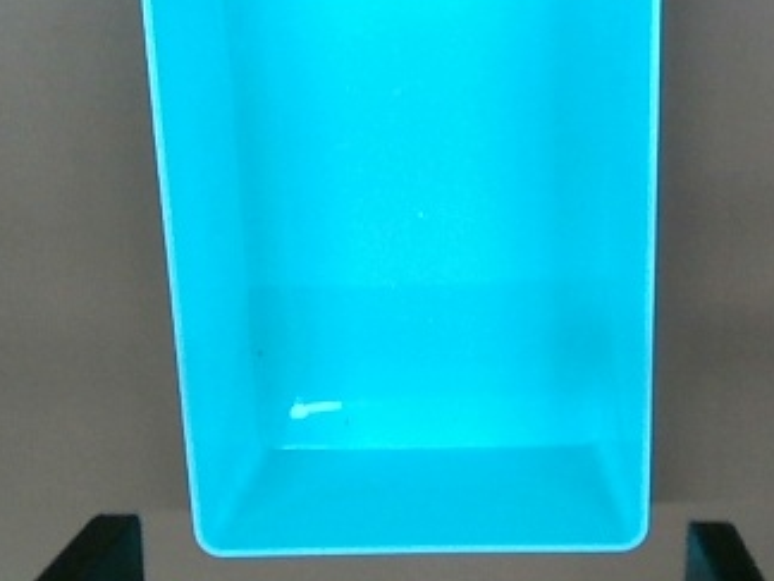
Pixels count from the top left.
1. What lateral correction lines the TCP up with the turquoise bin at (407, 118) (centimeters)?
Left: 2.9 cm.
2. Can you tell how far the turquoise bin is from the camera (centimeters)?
52.8 cm.
